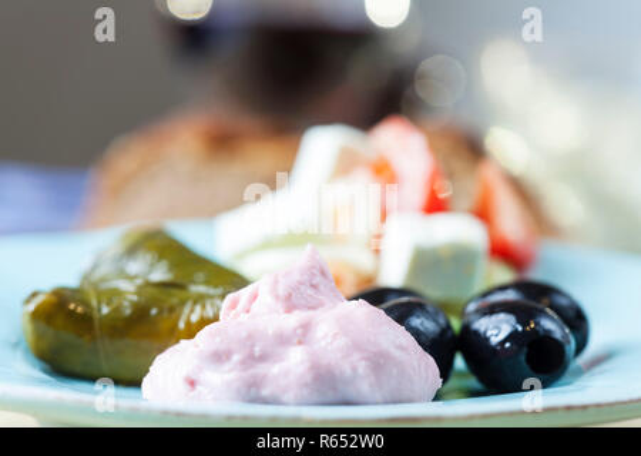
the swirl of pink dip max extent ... 48 mm
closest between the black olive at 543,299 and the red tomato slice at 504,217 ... the black olive
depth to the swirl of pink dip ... 262 mm
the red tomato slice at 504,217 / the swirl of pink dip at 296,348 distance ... 166 mm
